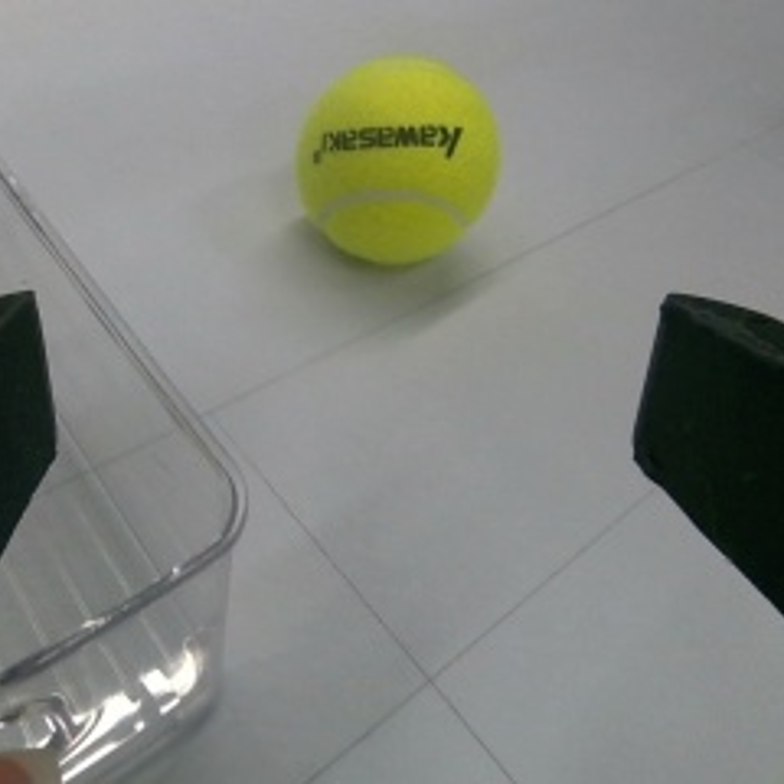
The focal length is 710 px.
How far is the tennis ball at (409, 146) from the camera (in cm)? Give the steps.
Physical span ≈ 6.2 cm
Endpoints: (324, 232), (469, 87)
Span in pixels = sqrt((469 - 324)^2 + (232 - 87)^2) = 205 px
Depth = focal length * physical span / span in pixels = 710 * 6.2 / 205 = 21.5 cm
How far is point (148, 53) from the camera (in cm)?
33.9
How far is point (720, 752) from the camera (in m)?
0.16
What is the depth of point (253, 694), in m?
0.15
